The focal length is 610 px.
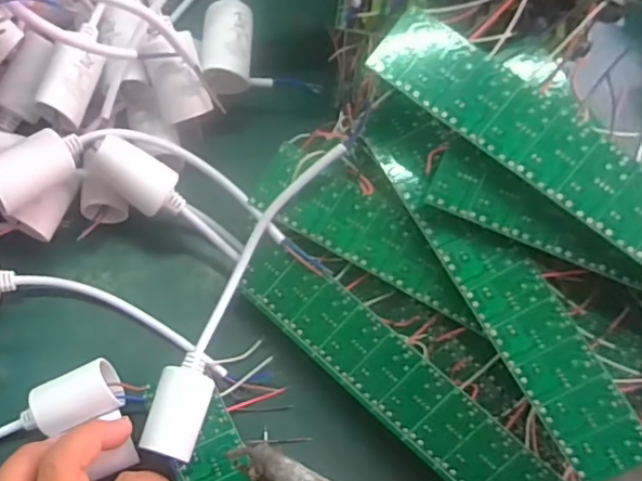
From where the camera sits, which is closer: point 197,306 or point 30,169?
point 30,169

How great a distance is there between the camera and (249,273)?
1.085 feet

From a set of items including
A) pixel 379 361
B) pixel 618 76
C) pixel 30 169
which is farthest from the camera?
pixel 618 76

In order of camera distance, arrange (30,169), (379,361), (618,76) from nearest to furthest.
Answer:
(30,169) < (379,361) < (618,76)

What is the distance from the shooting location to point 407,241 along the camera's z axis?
12.89 inches

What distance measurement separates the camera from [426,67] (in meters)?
0.30

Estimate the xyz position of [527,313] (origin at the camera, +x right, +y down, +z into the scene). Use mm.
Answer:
(93, 36, 309)

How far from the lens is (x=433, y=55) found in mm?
306

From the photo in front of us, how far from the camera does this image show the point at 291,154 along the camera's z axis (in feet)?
1.09

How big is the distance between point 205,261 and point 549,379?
0.19 m

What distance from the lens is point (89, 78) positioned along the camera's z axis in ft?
1.04

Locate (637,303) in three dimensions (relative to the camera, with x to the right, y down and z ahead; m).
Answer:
(0.145, 0.033, 0.324)

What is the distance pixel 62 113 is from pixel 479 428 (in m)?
0.26

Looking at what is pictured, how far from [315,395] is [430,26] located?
0.631 ft

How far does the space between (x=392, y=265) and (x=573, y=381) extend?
97 mm

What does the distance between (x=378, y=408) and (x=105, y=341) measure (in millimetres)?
152

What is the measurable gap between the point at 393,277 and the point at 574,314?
8.8 cm

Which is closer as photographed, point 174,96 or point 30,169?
point 30,169

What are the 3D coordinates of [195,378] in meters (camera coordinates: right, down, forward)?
(-0.064, 0.070, 0.297)

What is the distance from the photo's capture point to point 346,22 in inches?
13.79

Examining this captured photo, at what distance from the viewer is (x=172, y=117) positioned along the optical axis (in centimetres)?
33.8

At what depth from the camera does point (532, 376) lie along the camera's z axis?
30.3 centimetres

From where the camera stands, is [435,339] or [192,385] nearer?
[192,385]
